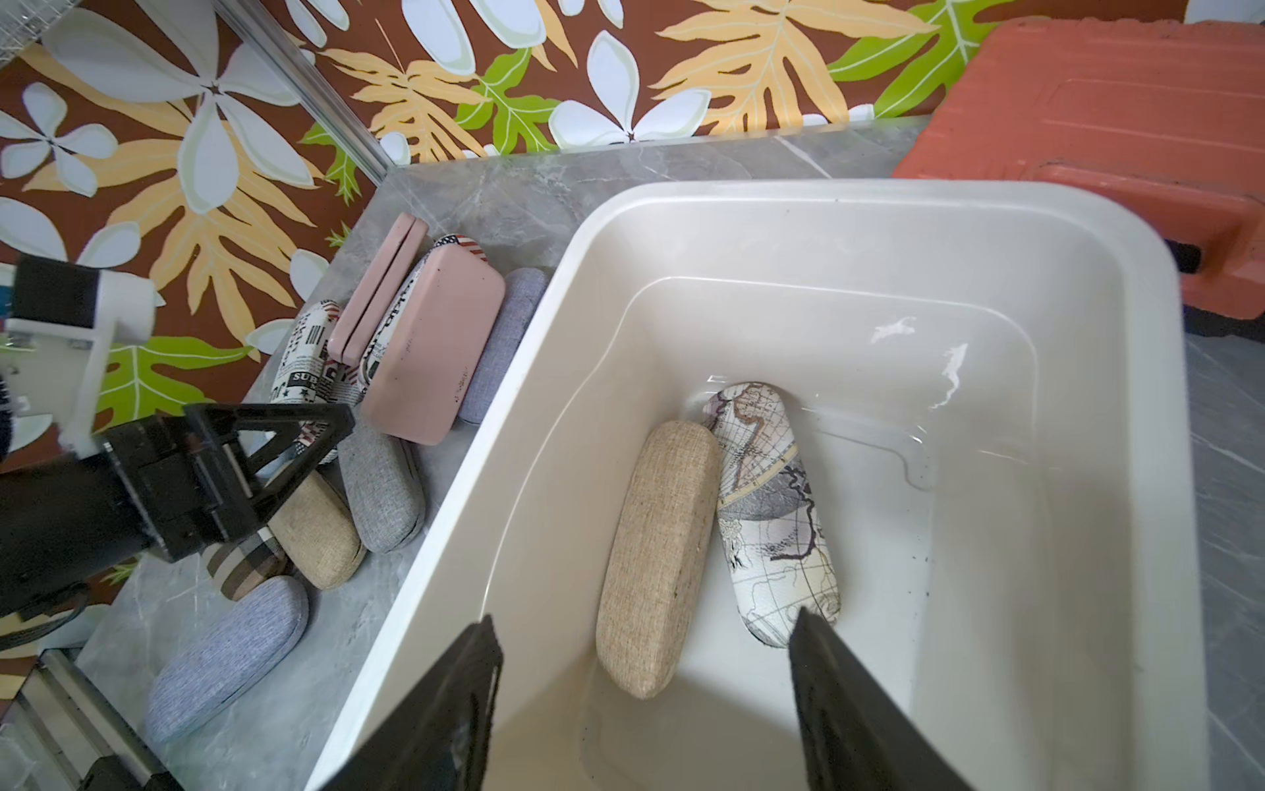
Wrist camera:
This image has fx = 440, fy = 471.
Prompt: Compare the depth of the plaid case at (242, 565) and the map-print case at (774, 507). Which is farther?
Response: plaid case

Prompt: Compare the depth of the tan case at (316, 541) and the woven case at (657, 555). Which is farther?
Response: tan case

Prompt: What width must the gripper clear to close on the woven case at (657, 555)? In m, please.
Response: 0.061

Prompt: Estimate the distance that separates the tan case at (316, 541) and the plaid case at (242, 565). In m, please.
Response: 0.091

